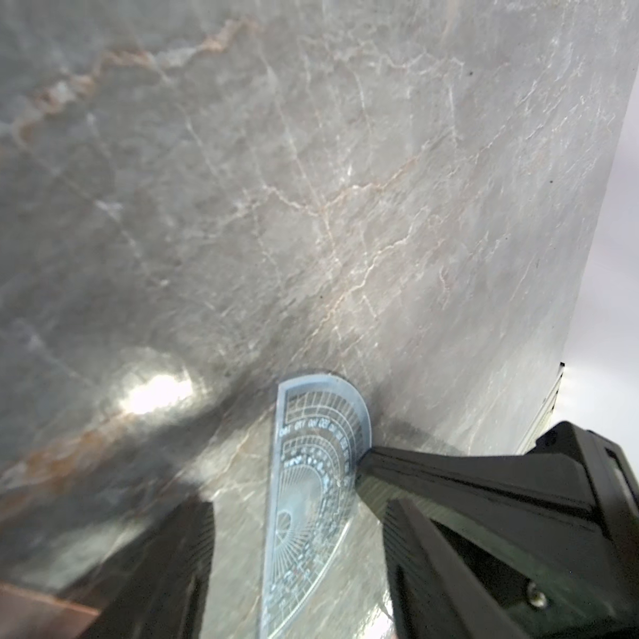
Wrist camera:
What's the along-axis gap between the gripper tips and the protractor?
2.9 cm

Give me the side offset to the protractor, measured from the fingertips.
right: 0.9 cm

